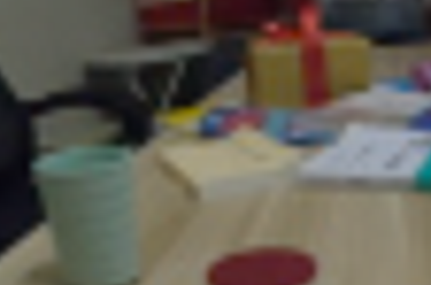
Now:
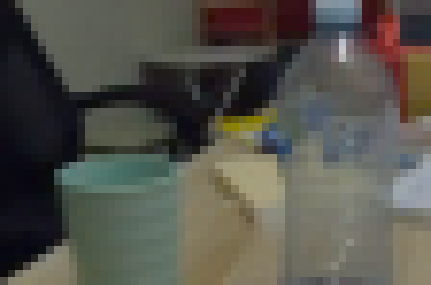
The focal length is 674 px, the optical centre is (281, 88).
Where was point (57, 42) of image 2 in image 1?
[2, 53]
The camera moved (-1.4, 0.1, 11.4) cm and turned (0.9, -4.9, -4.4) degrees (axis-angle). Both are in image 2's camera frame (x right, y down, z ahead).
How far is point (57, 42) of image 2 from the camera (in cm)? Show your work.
Same point in image 1: (2, 53)
Lens distortion: too large to triangulate
Depth by eye ~ 247.9 cm
